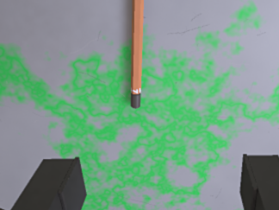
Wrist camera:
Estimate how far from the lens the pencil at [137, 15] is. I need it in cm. Approximately 20.3 centimetres.
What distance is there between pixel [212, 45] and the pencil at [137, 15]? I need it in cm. Roughly 6.0 centimetres.
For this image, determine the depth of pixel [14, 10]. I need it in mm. Around 215 millimetres.
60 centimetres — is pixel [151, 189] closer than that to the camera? yes
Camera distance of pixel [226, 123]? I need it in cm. The depth is 24.7 centimetres.
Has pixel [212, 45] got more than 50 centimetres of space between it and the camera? no
